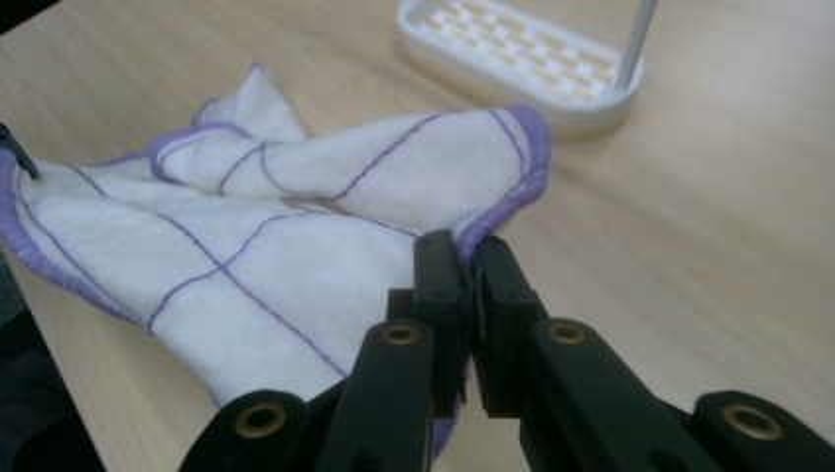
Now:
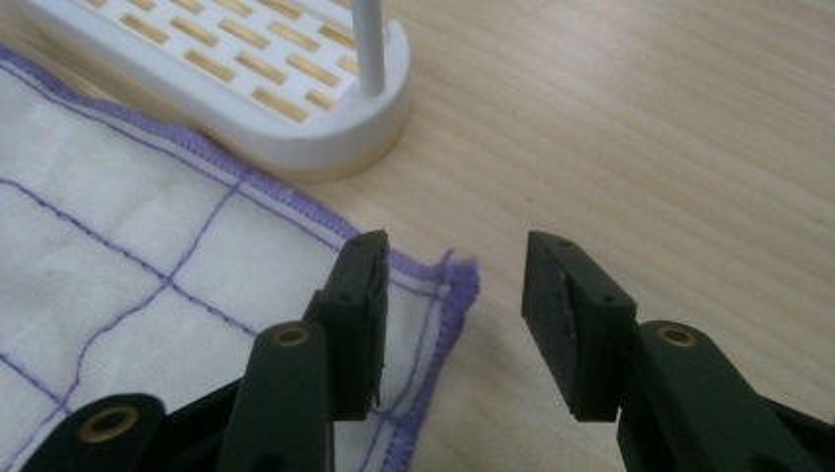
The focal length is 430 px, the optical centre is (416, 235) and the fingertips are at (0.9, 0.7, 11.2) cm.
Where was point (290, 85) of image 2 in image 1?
[563, 84]
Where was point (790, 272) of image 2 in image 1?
out of view
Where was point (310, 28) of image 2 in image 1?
[572, 54]
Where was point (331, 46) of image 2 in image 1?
[585, 64]
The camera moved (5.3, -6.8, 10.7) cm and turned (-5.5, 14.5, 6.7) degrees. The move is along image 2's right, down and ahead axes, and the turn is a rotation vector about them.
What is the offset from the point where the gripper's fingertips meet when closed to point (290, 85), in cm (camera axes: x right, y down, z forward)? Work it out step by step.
Match in image 1: (563, 84)
Lens distortion: small
With the camera's turn undone = (563, 84) rotated by (5.5, -14.5, -6.7) degrees = (432, 34)
Disparity in x = 432 - 290 = 142 px
Pixels from centre = 432 - 416 = 16 px
Depth = (focal length * move right - pixels from centre * move ahead) / disparity = (430 * 5.3 - 16 * 10.7) / 142 = (2279 - 171.2) / 142 = 2107.8 / 142 = 14.8 cm
Right of the camera = (x - centre x) * depth / focal length = (290 - 416) * 14.8 / 430 = -4.3 cm
Down from the camera = (y - centre y) * depth / focal length = (85 - 235) * 14.8 / 430 = -5.2 cm
Offset = (right, down, depth) - fingertips = (-4.3, -5.2, 14.8) - (0.9, 0.7, 11.2) = (-5.2, -5.9, 3.6) cm
Between the fingers? no
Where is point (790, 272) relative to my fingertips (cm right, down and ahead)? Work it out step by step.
Match in image 1: out of view, so can't triangulate
Depth: about 14.0 cm
Right of the camera = (x - centre x) * depth / focal length = (790 - 416) * 14.0 / 430 = 12.2 cm
Down from the camera = (y - centre y) * depth / focal length = (272 - 235) * 14.0 / 430 = 1.2 cm
Offset = (right, down, depth) - fingertips = (12.2, 1.2, 14.0) - (0.9, 0.7, 11.2) = (11.3, 0.5, 2.8) cm
Between the fingers? no
